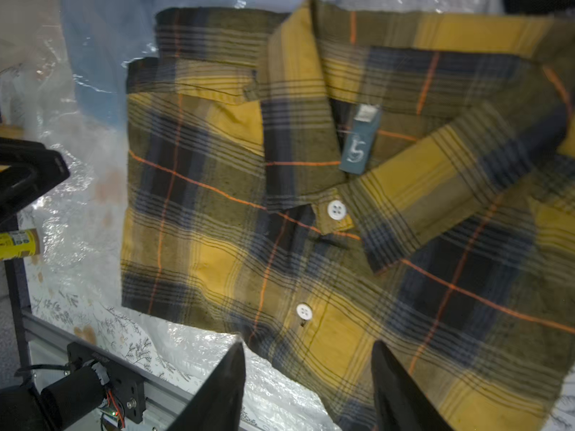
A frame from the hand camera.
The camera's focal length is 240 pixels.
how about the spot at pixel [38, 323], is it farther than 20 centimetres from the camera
Yes
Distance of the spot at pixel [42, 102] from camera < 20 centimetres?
No
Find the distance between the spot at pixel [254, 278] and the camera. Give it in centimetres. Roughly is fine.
19
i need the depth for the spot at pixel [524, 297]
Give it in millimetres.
118
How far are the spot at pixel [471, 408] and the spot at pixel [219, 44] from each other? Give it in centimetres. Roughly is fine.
26
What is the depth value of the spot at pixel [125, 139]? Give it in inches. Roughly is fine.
13
